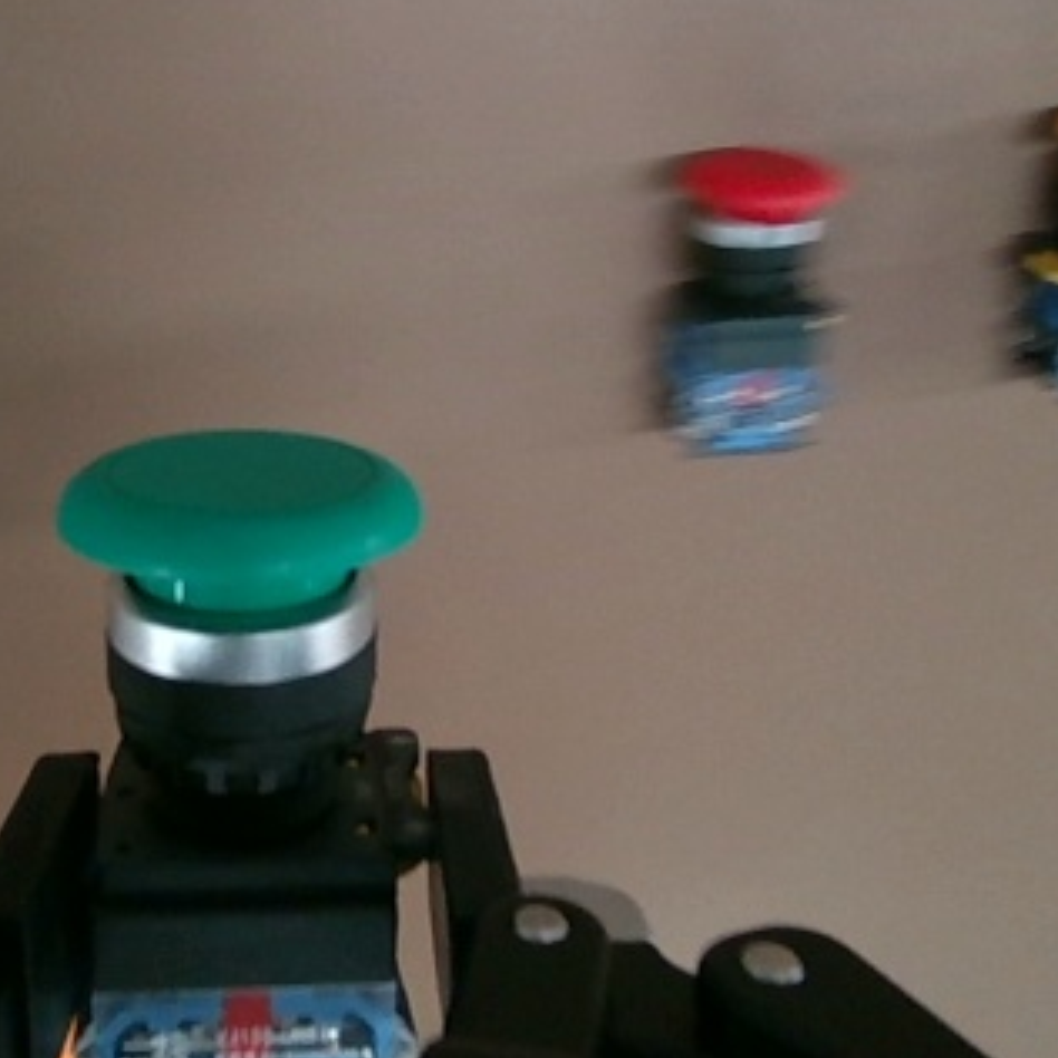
If the green-capped push button located at [239, 527] is ranked as less distant from the camera than the red-capped button located at [734, 182], is that ranking wrong or correct?
correct
Suppose the gripper picks items starting from the bottom of the frame and working up. Which of the green-capped push button located at [239, 527] or the red-capped button located at [734, 182] does it pick second?
the red-capped button
Which way should the wrist camera pan, left or right, to push the red-capped button located at [734, 182] out of the image soonest?
left
If you walked around to the far side and faced the camera, would the green-capped push button located at [239, 527] be on your left or right relative to the red-capped button located at [734, 182]?
right
After mirroring the image left-to-right, which would appear higher, the green-capped push button located at [239, 527] or the red-capped button located at [734, 182]?
the red-capped button
